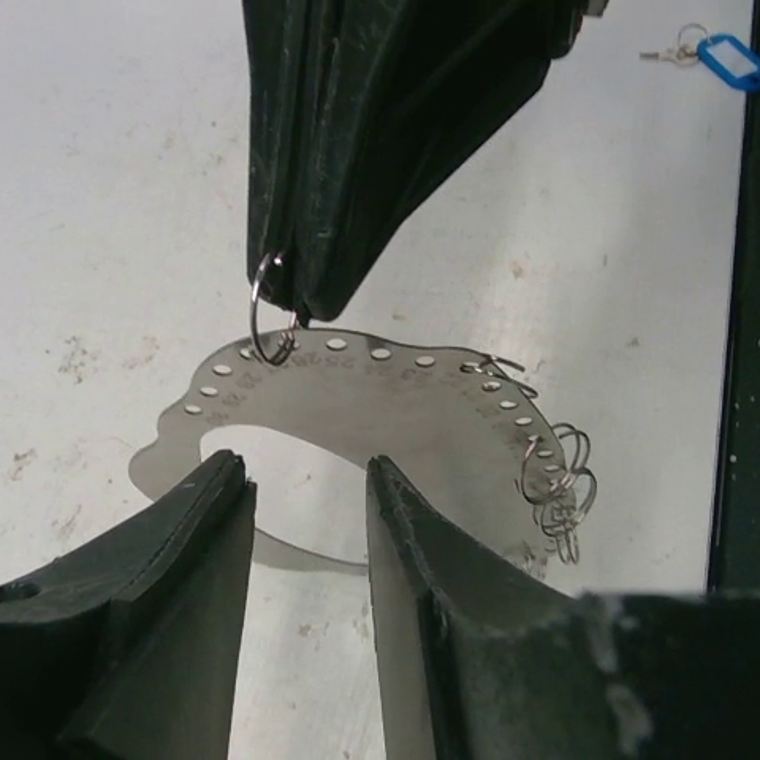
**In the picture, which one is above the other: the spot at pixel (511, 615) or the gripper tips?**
The gripper tips appear above the spot at pixel (511, 615) in the picture.

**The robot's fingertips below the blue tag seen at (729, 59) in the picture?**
Yes.

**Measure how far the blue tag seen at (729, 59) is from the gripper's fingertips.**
38.1 cm from the fingertips.

